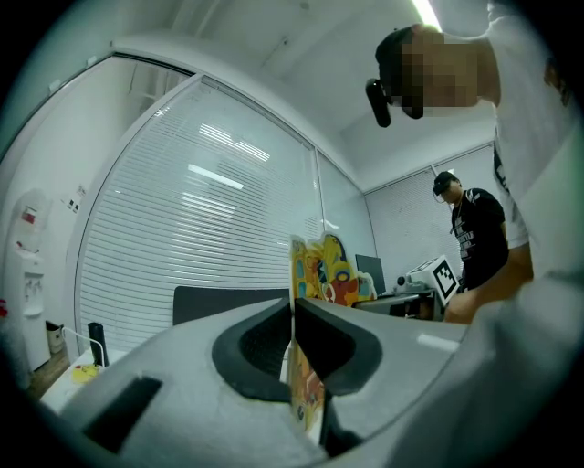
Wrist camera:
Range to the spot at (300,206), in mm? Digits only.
933
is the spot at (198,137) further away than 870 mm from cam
No
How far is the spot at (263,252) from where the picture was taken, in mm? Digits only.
648
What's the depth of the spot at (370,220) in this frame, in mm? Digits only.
2005
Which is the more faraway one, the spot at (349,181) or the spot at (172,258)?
spot at (349,181)
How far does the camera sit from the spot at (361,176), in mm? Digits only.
2193
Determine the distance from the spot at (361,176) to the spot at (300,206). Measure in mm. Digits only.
1899
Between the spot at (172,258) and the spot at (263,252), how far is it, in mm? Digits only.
380
